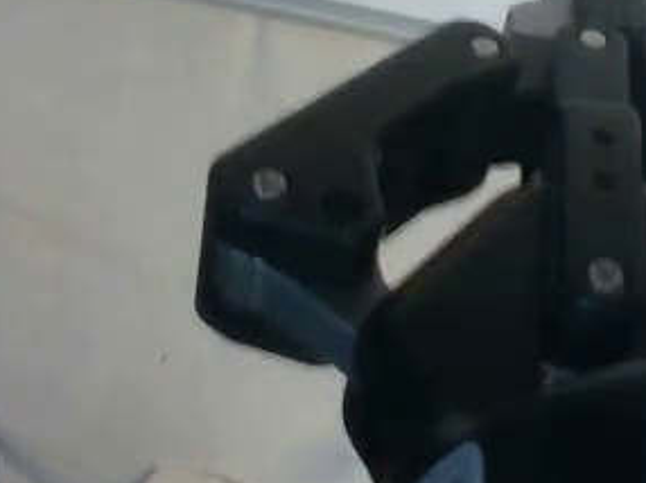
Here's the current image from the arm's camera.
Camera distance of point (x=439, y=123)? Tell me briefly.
Around 17.3 centimetres.
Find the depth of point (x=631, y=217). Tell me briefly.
That's 14.2 centimetres.
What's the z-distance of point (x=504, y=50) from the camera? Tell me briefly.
About 17.9 centimetres.
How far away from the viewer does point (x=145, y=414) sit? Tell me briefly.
Estimated at 85.9 centimetres.
